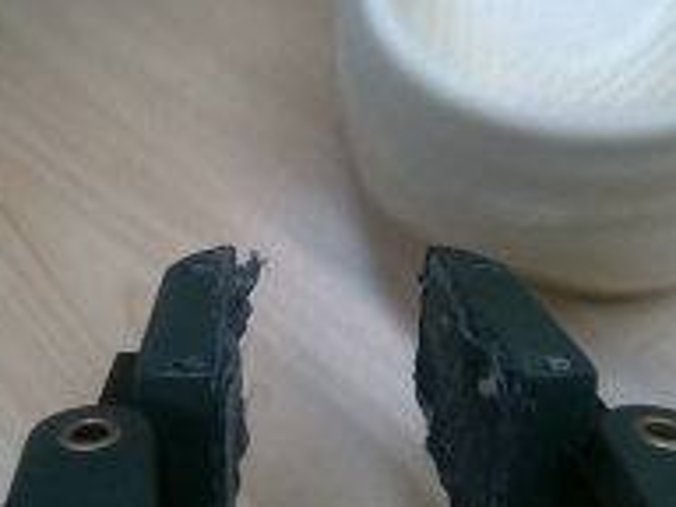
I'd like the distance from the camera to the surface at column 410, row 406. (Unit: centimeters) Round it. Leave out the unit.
14

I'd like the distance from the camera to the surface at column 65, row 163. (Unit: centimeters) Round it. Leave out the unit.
17

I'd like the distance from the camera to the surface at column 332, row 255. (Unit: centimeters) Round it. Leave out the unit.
15

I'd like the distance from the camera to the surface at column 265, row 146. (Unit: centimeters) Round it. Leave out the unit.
17

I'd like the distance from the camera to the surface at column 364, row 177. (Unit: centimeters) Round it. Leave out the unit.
16

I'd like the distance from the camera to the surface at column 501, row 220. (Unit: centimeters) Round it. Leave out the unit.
11

